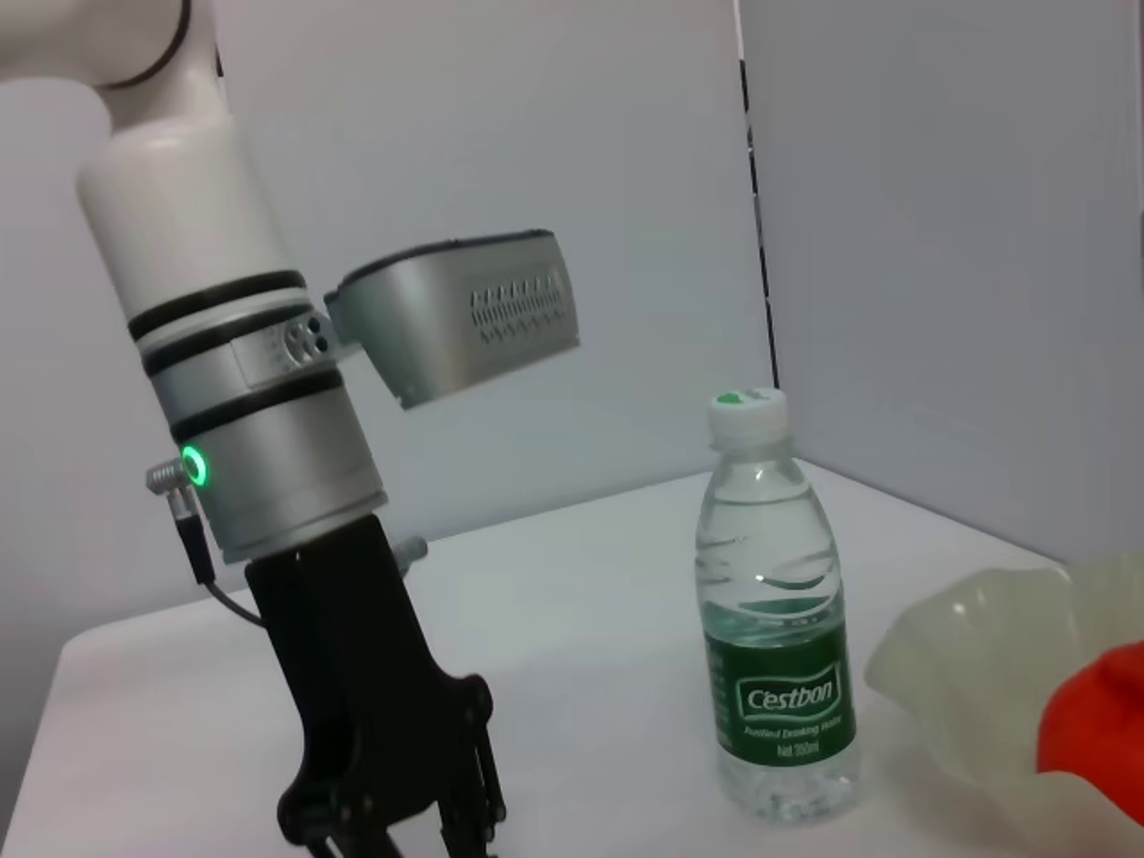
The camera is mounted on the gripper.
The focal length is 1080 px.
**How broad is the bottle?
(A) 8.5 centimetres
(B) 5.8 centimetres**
(B)

